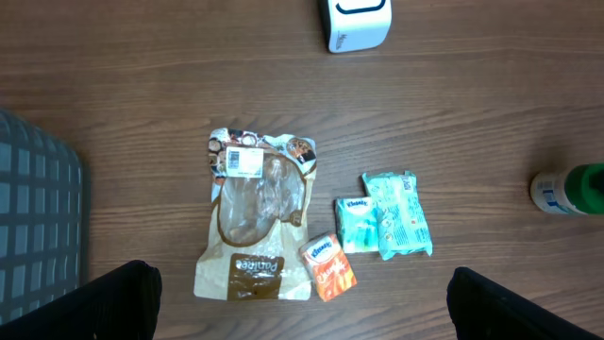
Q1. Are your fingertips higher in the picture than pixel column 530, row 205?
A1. no

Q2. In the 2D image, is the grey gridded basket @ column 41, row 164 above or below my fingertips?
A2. above

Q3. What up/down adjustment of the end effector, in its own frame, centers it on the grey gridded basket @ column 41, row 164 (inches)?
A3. down 2.3

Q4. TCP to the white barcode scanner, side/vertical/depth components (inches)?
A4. right 2.9, then up 2.9, then forward 15.7

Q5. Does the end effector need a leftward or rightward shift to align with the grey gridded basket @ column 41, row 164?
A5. left

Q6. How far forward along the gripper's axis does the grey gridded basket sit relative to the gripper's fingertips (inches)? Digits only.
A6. 8.2

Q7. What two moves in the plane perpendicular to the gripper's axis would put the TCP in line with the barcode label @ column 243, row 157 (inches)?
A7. left 3.1, then down 3.6

